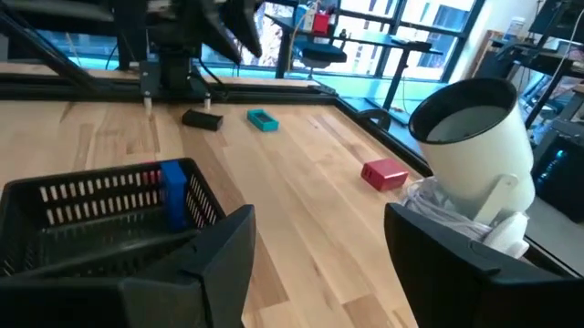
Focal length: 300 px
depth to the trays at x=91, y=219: 11.3 inches.
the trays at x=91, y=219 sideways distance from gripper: Left 8.4 inches.
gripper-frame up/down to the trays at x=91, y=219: Down 3.8 inches.
